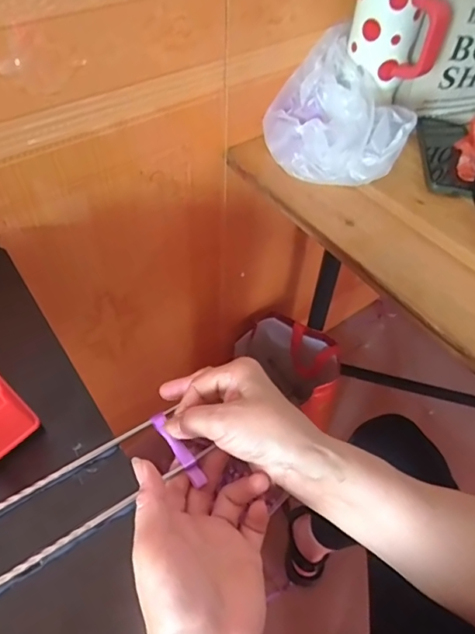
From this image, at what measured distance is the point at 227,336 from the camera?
3.385 ft

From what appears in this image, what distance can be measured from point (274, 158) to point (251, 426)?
18.39 inches

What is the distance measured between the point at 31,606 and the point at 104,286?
0.49 meters

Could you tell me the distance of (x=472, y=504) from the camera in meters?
0.35

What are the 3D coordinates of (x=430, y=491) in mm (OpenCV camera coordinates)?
(139, 125, 348)

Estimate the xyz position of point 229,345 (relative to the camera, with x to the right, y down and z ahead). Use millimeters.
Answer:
(-18, 61, 1040)

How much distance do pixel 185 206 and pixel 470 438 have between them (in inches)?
39.02

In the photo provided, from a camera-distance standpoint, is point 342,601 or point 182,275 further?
point 342,601

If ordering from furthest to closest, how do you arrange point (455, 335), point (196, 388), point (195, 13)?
point (195, 13), point (455, 335), point (196, 388)

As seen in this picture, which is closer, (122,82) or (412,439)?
(122,82)

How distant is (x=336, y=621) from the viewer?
0.98 metres

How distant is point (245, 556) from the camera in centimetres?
33.0

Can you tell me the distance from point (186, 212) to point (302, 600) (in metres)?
0.82

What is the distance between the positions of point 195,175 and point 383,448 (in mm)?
474

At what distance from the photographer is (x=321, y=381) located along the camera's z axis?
3.720 ft

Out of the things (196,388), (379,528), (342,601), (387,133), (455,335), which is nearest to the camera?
(379,528)

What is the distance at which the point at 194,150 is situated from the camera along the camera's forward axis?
676mm

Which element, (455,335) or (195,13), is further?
(195,13)

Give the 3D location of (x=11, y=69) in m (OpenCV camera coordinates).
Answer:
(-0.219, -0.240, 0.469)

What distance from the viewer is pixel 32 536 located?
342 millimetres

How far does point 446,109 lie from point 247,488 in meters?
0.68

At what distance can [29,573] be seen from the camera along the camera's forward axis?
12.90 inches

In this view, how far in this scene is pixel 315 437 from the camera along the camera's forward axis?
1.081 feet
